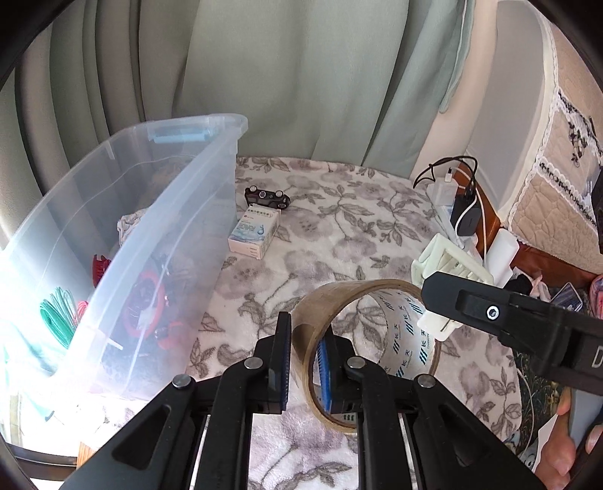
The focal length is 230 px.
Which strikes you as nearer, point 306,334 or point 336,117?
point 306,334

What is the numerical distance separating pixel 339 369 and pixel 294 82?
0.415m

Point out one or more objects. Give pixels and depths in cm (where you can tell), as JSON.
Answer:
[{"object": "clear container", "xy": [158, 241]}, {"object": "black toy car", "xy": [266, 196], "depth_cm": 34.1}, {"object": "small box", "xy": [254, 234], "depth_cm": 29.0}, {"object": "floral worktop", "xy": [377, 210], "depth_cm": 38.4}, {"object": "tape roll", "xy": [377, 339], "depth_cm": 23.9}]

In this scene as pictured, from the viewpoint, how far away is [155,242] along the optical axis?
0.104m

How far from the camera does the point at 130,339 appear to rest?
0.343 ft

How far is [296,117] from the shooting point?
1.240 feet

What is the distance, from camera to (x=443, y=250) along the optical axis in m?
0.112

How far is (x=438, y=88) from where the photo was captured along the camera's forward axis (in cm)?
28.0

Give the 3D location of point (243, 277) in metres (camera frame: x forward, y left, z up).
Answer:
(0.278, 0.070, -0.023)

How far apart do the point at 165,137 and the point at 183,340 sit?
24.8 cm

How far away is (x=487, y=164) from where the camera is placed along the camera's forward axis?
30.0cm

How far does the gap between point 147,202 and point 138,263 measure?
0.263 metres

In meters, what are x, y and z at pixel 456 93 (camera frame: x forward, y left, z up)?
(0.296, -0.316, 0.336)

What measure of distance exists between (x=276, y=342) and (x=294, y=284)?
0.605ft

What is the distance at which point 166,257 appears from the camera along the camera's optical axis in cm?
13.9

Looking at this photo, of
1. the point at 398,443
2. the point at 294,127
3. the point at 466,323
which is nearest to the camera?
the point at 398,443

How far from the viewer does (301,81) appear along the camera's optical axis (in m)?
0.310

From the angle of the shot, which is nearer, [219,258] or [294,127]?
[219,258]
